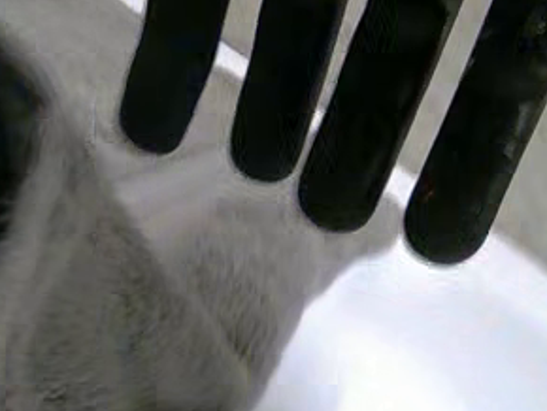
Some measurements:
**Work out which of the spot at pixel (248, 383) and the spot at pixel (538, 230) is closer to the camera.**
The spot at pixel (248, 383).

**Is the spot at pixel (285, 83) nearer than 0.09 m to the camera or not?**
No.

**Is the spot at pixel (497, 87) more distant from the camera than 0.3 m?**
No.

**distance camera the spot at pixel (385, 57)
Round it.**
0.13 m.

**How much distance separates the camera from the spot at pixel (538, 72)? Round it.**
0.12 m.

**Please determine how far apart the spot at pixel (497, 87) and the spot at pixel (346, 146) are. Round it.**
0.03 m.

**What's the 3D distance the spot at pixel (385, 57) to the spot at pixel (538, 230)? Round it.**
0.51 m.

